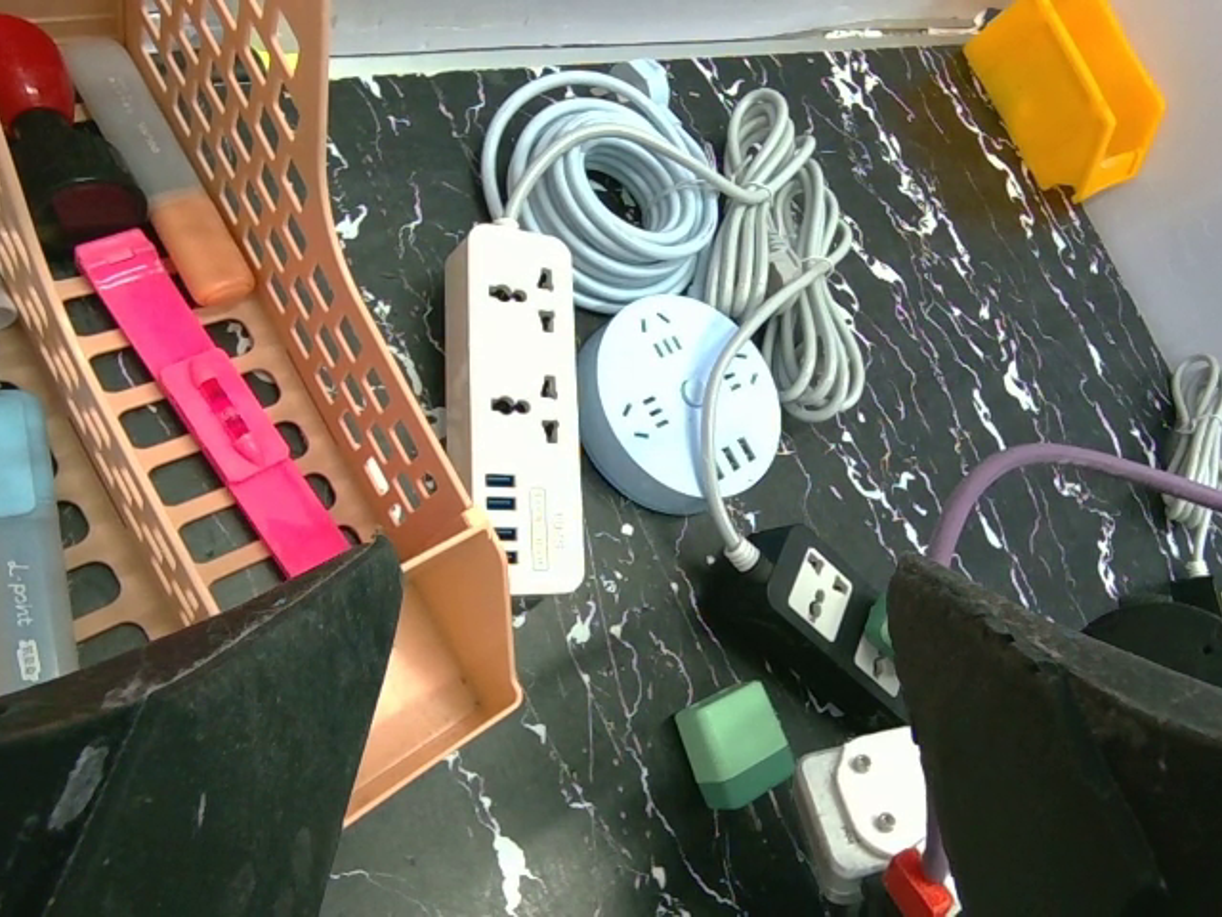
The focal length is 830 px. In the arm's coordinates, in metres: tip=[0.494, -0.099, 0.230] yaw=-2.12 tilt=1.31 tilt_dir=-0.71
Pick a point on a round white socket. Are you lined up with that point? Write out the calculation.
Round white socket: pixel (680, 402)
Where the gripper would land if lowered straight down: (363, 692)
Error right in the picture ≈ 0.126 m
Error up in the picture ≈ 0.141 m
Picture right, in the arm's axes = (cos(yaw), sin(yaw)) = (cos(-2.12), sin(-2.12)) = (-0.522, -0.853)
Picture up, in the arm's axes = (-sin(yaw), cos(yaw)) = (0.853, -0.522)
Move = error right * picture right + error up * picture up = 0.126 * (-0.522, -0.853) + 0.141 * (0.853, -0.522) = (0.055, -0.181) m
New position = tip + move = (0.494, -0.099) + (0.055, -0.181) = (0.549, -0.280) m
Distance to move = sqrt(0.055^2 + (-0.181)^2) = 0.189 m
Lined up (within 0.02 m)? 0.189 >= 0.02, so no
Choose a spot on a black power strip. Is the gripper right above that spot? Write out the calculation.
Black power strip: pixel (810, 604)
Where the gripper would land if lowered straight down: (363, 692)
Error right in the picture ≈ 0.188 m
Error up in the picture ≈ 0.047 m
Picture right, in the arm's axes = (cos(yaw), sin(yaw)) = (cos(-2.12), sin(-2.12)) = (-0.522, -0.853)
Picture up, in the arm's axes = (-sin(yaw), cos(yaw)) = (0.853, -0.522)
Move = error right * picture right + error up * picture up = 0.188 * (-0.522, -0.853) + 0.047 * (0.853, -0.522) = (-0.058, -0.185) m
New position = tip + move = (0.494, -0.099) + (-0.058, -0.185) = (0.436, -0.284) m
Distance to move = sqrt((-0.058)^2 + (-0.185)^2) = 0.194 m
Lined up (within 0.02 m)? 0.194 >= 0.02, so no
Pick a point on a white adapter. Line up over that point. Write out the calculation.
White adapter: pixel (867, 803)
Where the gripper would land if lowered straight down: (363, 692)
Error right in the picture ≈ 0.126 m
Error up in the picture ≈ -0.040 m
Picture right, in the arm's axes = (cos(yaw), sin(yaw)) = (cos(-2.12), sin(-2.12)) = (-0.522, -0.853)
Picture up, in the arm's axes = (-sin(yaw), cos(yaw)) = (0.853, -0.522)
Move = error right * picture right + error up * picture up = 0.126 * (-0.522, -0.853) + (-0.040) * (0.853, -0.522) = (-0.100, -0.087) m
New position = tip + move = (0.494, -0.099) + (-0.100, -0.087) = (0.394, -0.186) m
Distance to move = sqrt((-0.100)^2 + (-0.087)^2) = 0.133 m
Lined up to begin with (within 0.02 m)? 0.133 >= 0.02, so no
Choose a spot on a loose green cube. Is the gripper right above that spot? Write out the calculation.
Loose green cube: pixel (736, 746)
Where the gripper would land if lowered straight down: (363, 692)
Error right in the picture ≈ 0.158 m
Error up in the picture ≈ -0.016 m
Picture right, in the arm's axes = (cos(yaw), sin(yaw)) = (cos(-2.12), sin(-2.12)) = (-0.522, -0.853)
Picture up, in the arm's axes = (-sin(yaw), cos(yaw)) = (0.853, -0.522)
Move = error right * picture right + error up * picture up = 0.158 * (-0.522, -0.853) + (-0.016) * (0.853, -0.522) = (-0.096, -0.126) m
New position = tip + move = (0.494, -0.099) + (-0.096, -0.126) = (0.398, -0.225) m
Distance to move = sqrt((-0.096)^2 + (-0.126)^2) = 0.158 m
Lined up (within 0.02 m)? 0.158 >= 0.02, so no
